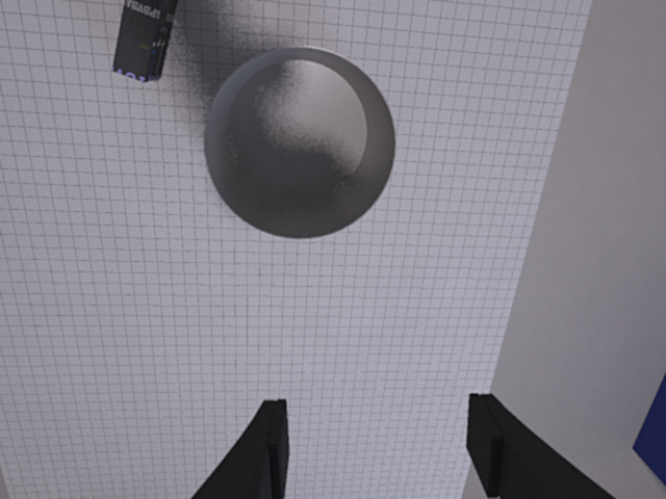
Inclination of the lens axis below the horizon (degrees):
65°
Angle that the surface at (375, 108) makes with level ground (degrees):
80°
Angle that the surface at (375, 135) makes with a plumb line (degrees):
14°
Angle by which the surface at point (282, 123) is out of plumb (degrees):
90°
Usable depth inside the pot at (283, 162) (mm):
67 millimeters
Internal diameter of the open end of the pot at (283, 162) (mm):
142 millimeters
